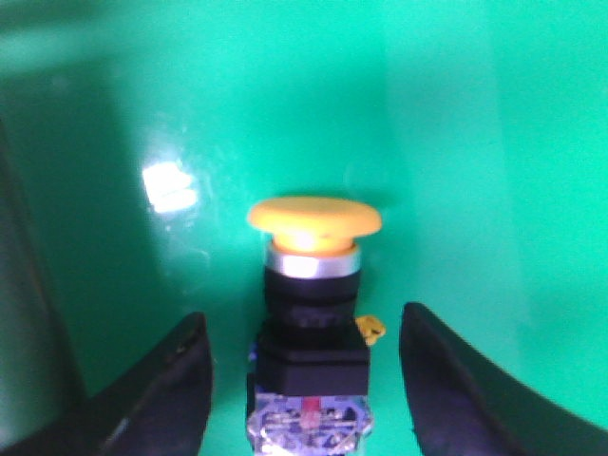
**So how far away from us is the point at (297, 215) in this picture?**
123mm

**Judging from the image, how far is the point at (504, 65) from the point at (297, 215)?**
90mm

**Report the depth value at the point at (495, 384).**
79mm

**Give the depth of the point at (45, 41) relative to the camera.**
135mm

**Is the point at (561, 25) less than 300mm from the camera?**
Yes

